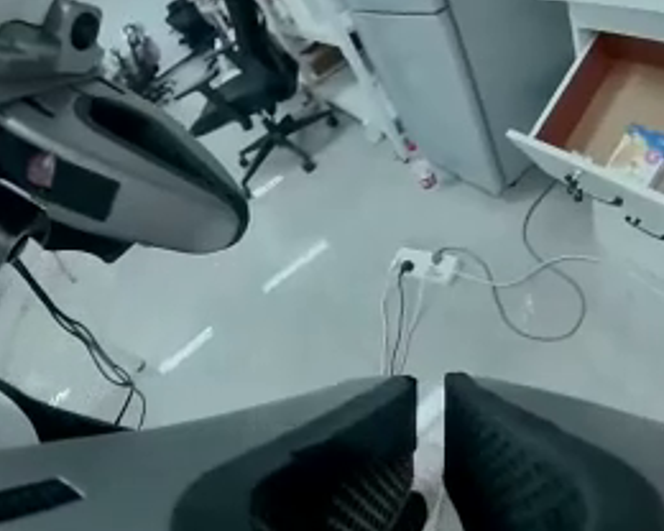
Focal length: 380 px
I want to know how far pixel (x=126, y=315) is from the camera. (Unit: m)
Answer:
Depth: 2.14 meters.
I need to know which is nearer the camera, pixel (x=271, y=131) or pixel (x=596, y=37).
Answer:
That would be pixel (x=596, y=37).
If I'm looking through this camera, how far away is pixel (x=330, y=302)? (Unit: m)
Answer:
About 1.44 meters from the camera.
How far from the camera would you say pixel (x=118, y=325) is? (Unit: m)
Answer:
Roughly 2.12 meters from the viewpoint.
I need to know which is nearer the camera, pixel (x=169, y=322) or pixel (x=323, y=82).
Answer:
It's pixel (x=169, y=322).
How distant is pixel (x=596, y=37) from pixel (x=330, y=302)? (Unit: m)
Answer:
About 1.18 meters apart.
